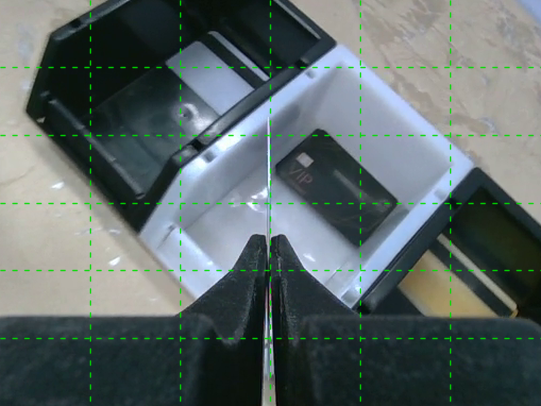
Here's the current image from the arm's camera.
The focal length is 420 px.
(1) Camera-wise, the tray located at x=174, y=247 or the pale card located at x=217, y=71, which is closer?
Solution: the tray
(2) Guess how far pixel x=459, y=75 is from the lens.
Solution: about 39cm
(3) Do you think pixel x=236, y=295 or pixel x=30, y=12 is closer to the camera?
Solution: pixel x=236, y=295
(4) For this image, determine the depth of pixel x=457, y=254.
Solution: about 32cm
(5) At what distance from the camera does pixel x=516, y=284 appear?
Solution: about 30cm
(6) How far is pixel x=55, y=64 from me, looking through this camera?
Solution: about 26cm
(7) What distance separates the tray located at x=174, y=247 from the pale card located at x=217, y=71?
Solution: about 16cm
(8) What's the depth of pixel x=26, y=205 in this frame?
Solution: about 29cm
